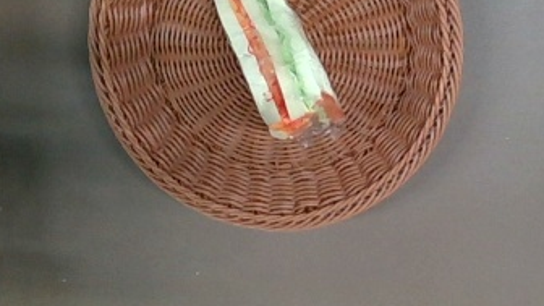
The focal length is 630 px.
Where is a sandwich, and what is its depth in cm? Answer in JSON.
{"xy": [276, 51], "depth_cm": 44.7}
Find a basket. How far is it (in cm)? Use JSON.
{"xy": [149, 110], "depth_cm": 53.7}
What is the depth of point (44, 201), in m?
0.598
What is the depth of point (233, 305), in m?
0.625
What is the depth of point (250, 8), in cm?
46.7
